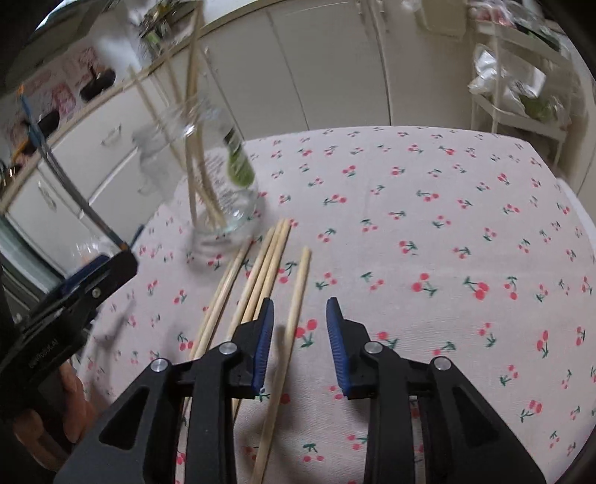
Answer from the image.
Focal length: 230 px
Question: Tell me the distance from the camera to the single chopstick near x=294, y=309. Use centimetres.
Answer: 14.1

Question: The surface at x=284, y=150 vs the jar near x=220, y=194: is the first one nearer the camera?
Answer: Nope

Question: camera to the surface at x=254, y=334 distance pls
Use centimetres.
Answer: 9.0

